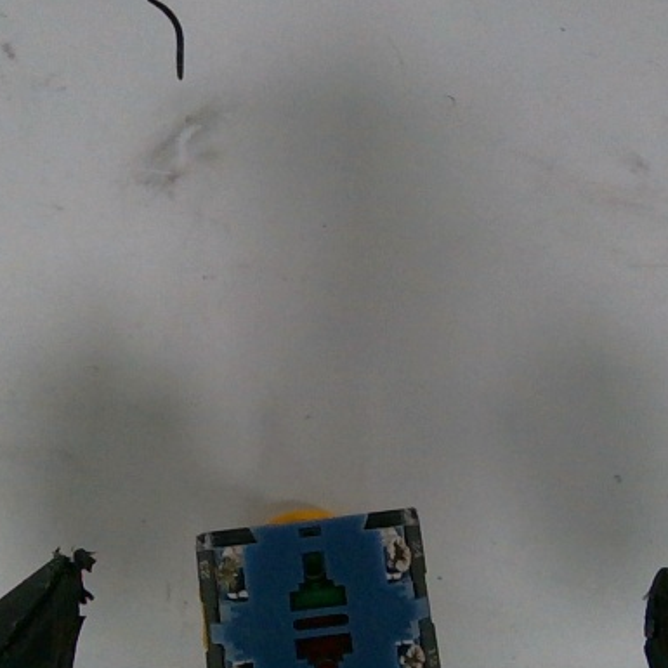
Q: how far are the fingertips from the blue block at (321, 622)? Don't guess: give "unknown" if it isn't shown.
~1.0 cm.
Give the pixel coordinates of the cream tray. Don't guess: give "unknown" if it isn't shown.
unknown
